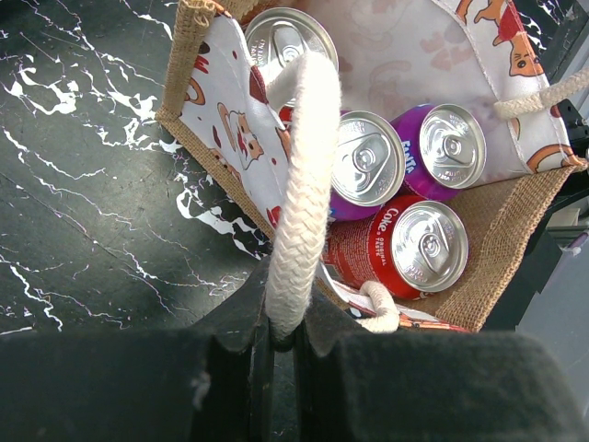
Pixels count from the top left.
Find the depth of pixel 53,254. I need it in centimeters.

I'd say 24.2 centimeters.

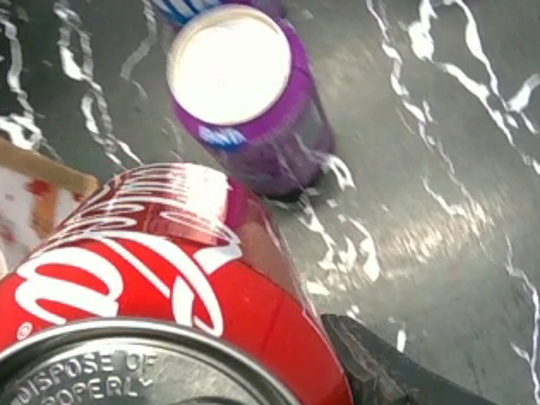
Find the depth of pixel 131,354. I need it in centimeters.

I'd say 8.8 centimeters.

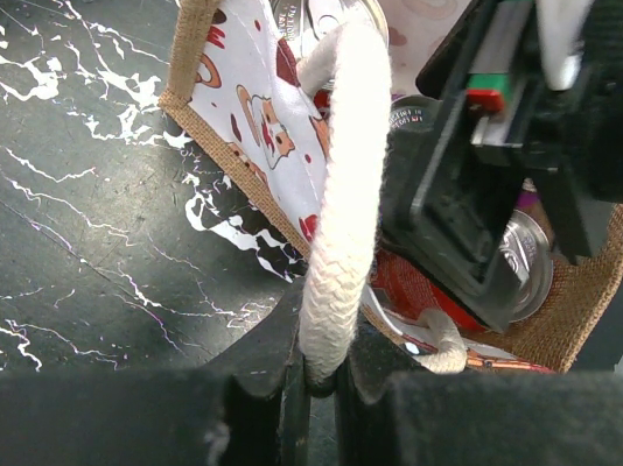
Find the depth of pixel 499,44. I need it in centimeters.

I'd say 9.5 centimeters.

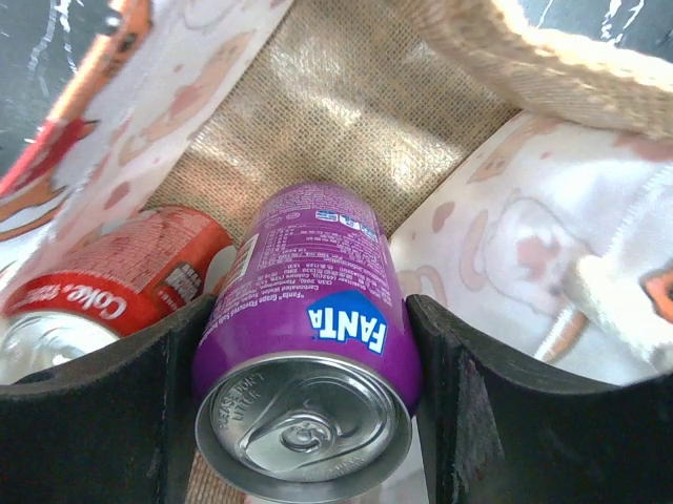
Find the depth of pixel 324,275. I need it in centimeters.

I'd say 10.9 centimeters.

